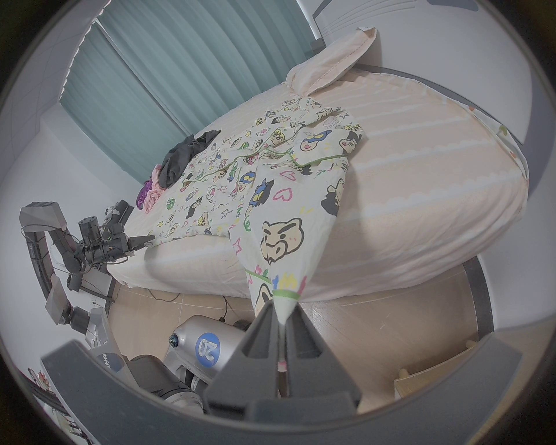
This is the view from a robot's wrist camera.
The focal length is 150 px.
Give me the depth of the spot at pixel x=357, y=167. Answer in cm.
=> 19.7
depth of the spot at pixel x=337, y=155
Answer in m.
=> 0.194
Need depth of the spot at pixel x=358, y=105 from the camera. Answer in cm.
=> 29.1
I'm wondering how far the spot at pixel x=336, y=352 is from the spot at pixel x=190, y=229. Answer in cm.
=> 56.7
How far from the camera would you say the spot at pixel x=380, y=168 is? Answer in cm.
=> 17.7
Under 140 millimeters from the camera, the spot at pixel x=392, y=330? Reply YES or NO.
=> NO
